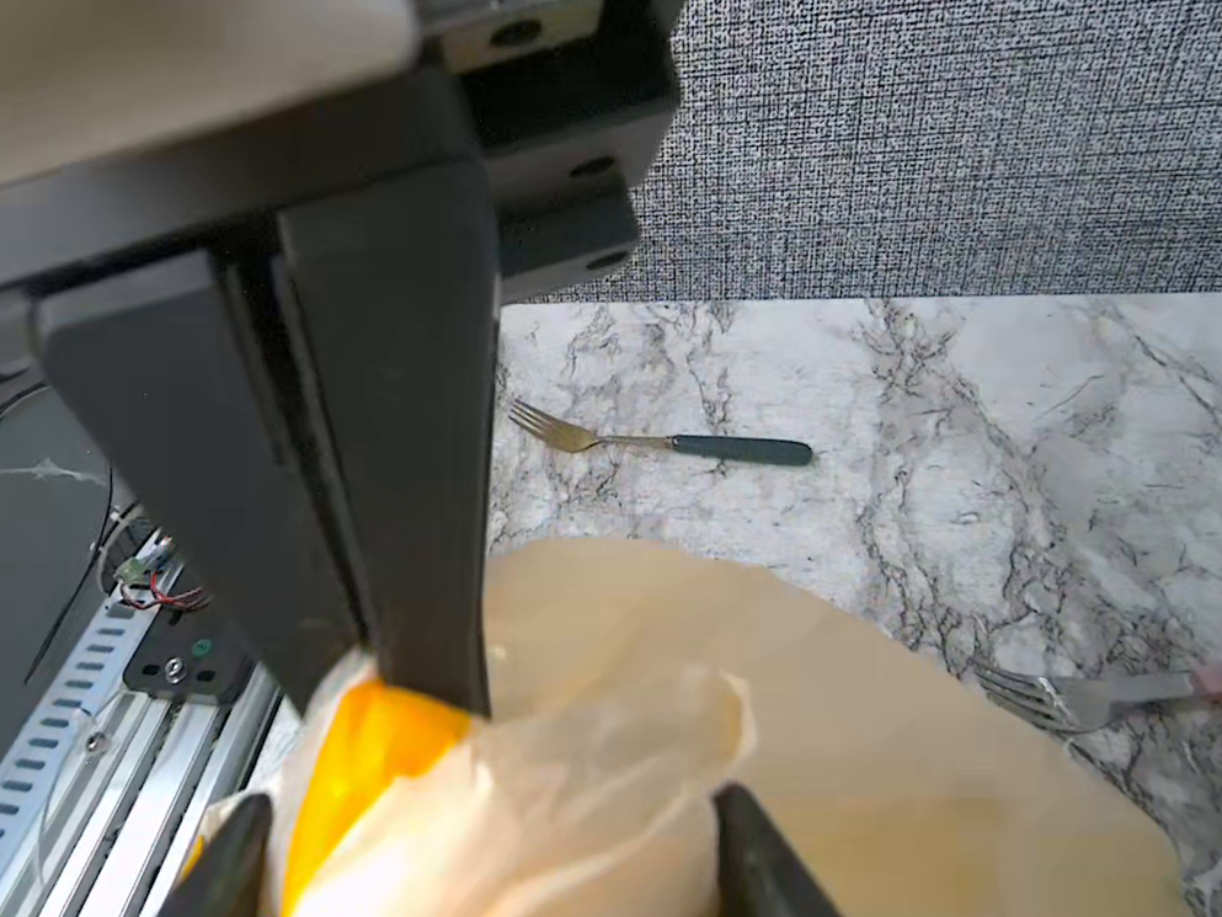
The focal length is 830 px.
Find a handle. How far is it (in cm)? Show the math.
Position in the image: (764, 451)
Endpoints: (667, 442), (814, 455)
Span in the image = √((814 - 667)² + (455 - 442)²) = 148 px
Real span ≈ 9.1 cm
Distance from the camera = focal length · real span / span in the image = 830 · 9.1 / 148 = 51.0 cm
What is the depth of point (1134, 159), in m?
0.606
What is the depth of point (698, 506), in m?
0.505
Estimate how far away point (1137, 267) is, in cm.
65.1
